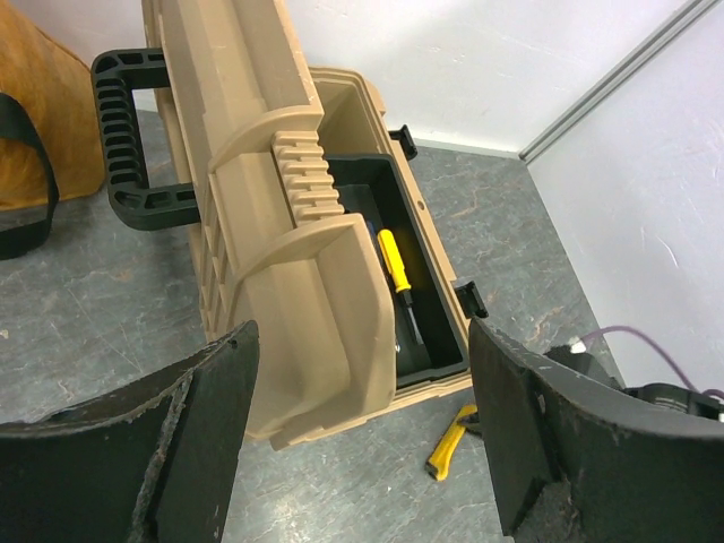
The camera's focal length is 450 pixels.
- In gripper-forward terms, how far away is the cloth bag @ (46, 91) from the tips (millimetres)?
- About 288 millimetres
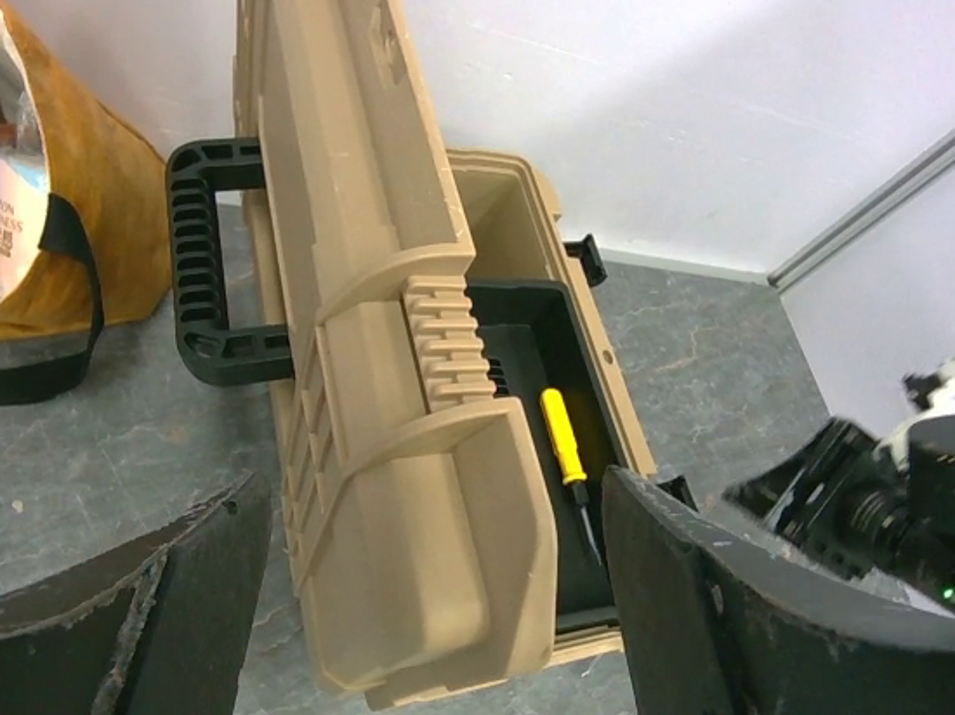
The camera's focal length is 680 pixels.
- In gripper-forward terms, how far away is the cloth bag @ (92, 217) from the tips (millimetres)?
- About 281 millimetres
